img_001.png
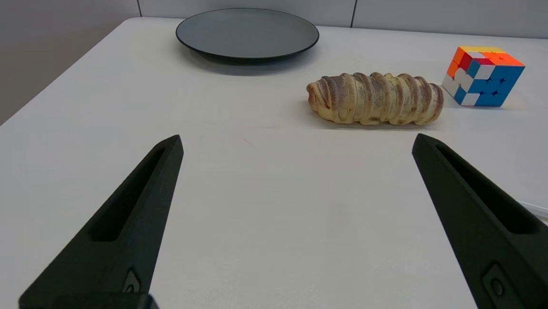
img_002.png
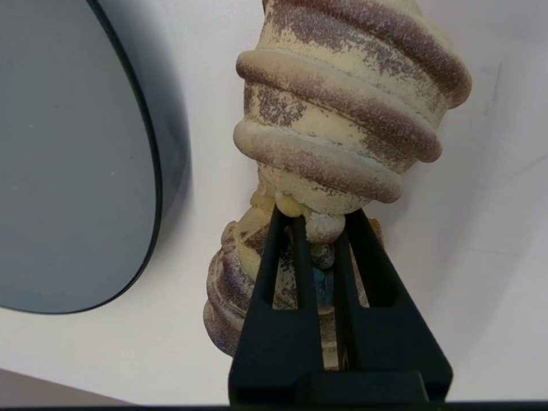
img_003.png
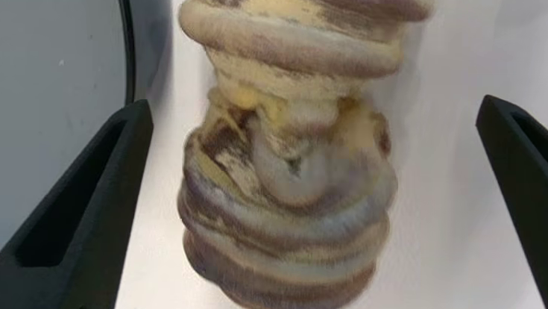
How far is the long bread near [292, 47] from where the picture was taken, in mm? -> Approx. 100mm.
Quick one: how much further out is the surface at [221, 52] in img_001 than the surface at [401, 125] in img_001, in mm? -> Approx. 106mm.
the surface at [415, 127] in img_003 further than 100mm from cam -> Yes.
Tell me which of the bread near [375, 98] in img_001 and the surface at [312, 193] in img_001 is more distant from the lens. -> The bread near [375, 98] in img_001.
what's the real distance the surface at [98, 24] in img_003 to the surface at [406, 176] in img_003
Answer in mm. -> Approx. 113mm.
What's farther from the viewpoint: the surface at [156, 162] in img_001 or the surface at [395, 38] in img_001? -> The surface at [395, 38] in img_001.
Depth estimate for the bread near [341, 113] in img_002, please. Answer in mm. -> Approx. 83mm.
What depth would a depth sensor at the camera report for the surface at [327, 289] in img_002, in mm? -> Approx. 107mm.
